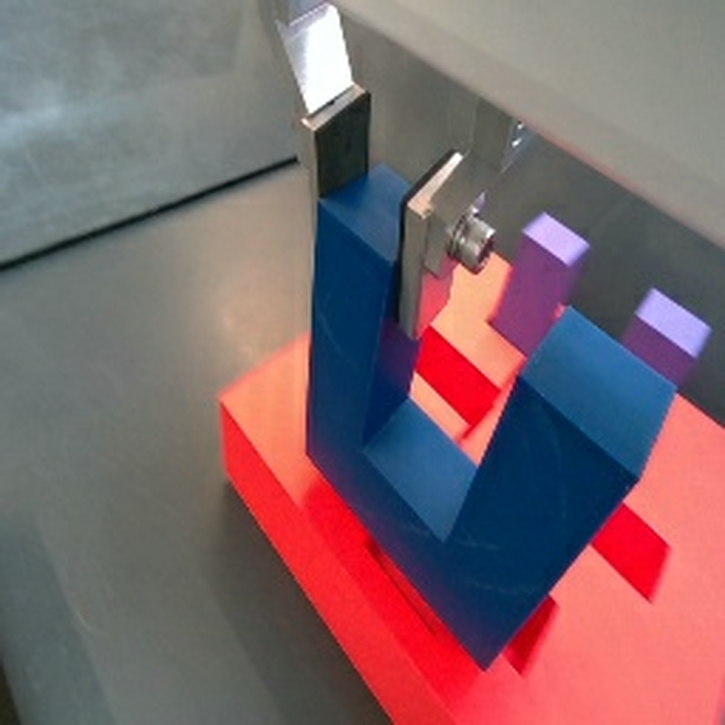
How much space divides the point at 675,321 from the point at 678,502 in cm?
7.3

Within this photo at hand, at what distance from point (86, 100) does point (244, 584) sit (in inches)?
13.25

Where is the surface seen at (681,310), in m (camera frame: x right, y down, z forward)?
(0.178, -0.021, 0.238)

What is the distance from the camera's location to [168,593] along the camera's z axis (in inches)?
8.85

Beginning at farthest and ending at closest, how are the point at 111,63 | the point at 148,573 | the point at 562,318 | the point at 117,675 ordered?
1. the point at 111,63
2. the point at 148,573
3. the point at 117,675
4. the point at 562,318

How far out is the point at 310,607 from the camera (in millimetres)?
232

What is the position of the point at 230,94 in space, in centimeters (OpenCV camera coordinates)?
(-12.7, -20.6, 45.1)

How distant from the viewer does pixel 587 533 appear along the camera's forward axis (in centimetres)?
11.0

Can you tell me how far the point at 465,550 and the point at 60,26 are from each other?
0.441 metres

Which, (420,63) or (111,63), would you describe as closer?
(111,63)

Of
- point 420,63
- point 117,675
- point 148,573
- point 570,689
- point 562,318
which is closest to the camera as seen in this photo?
point 562,318

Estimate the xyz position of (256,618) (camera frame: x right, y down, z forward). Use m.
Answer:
(-0.050, 0.098, 0.225)

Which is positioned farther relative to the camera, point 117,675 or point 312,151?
point 117,675

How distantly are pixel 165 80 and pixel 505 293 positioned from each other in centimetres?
34.6

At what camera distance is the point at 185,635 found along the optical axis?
215 mm

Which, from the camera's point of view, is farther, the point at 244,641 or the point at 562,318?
the point at 244,641

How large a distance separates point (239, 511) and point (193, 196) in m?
0.264

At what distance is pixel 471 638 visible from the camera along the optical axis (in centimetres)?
16.0

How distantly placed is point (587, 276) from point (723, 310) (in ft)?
0.308

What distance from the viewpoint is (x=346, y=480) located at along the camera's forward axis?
185mm

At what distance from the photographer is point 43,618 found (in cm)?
21.0

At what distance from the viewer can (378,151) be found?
499 mm

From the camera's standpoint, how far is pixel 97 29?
1.256 ft
